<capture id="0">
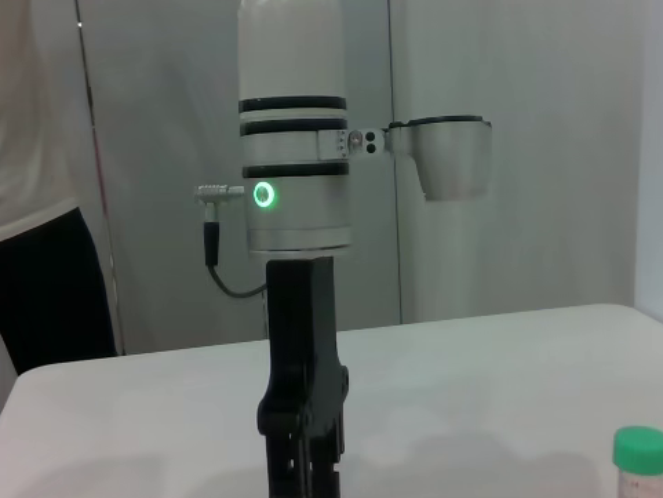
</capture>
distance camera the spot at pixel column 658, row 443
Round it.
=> 32 cm, roughly.
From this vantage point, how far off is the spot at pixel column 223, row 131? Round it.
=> Depth: 210 cm.
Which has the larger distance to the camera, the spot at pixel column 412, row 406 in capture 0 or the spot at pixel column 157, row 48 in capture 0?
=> The spot at pixel column 157, row 48 in capture 0, by depth.
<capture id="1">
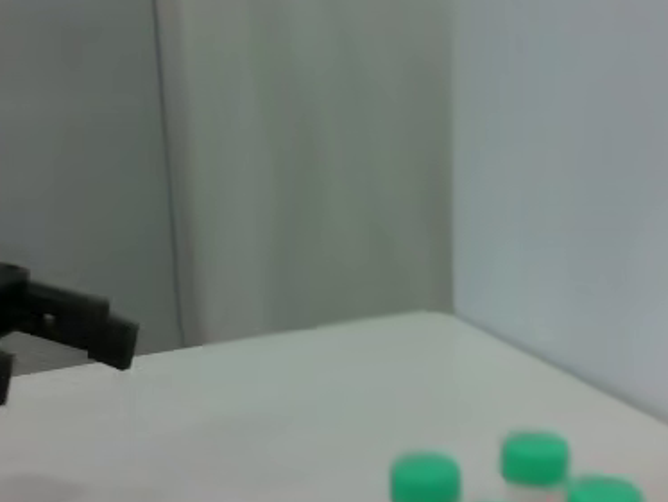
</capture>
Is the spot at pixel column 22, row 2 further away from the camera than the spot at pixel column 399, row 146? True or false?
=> True.
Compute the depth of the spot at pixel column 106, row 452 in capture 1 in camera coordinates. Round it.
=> Roughly 68 cm.
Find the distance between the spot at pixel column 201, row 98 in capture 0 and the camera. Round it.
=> It's 207 cm away.
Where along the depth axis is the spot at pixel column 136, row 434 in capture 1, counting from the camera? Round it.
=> Close to 70 cm.
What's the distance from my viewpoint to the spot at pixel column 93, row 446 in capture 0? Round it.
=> 61 cm or so.
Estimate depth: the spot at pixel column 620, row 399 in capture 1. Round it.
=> Maybe 77 cm.
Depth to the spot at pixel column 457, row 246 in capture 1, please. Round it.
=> About 95 cm from the camera.
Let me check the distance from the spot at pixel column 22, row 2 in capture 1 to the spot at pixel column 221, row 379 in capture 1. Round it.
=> My estimate is 140 cm.
